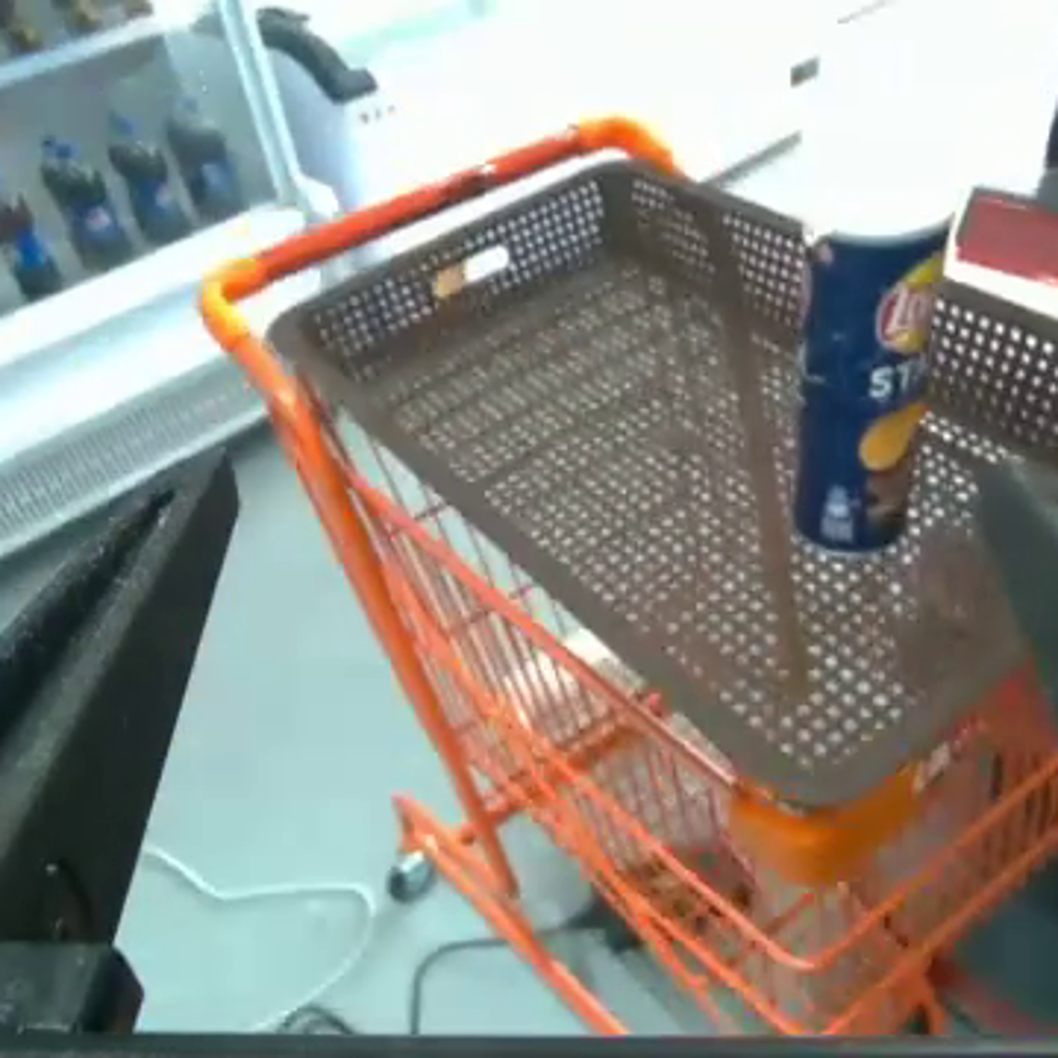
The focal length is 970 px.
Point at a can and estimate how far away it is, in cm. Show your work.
Location: (874, 383)
Edge pixels: (802, 373), (922, 391)
Size in the image = √((922 − 802)² + (391 − 373)²) = 121 px
True size ≈ 5.7 cm
Depth = focal length × true size ÷ size in the image = 970 × 5.7 ÷ 121 = 45.7 cm
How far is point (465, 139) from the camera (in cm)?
187.7
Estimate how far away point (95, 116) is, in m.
1.505
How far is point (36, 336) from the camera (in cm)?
147.4
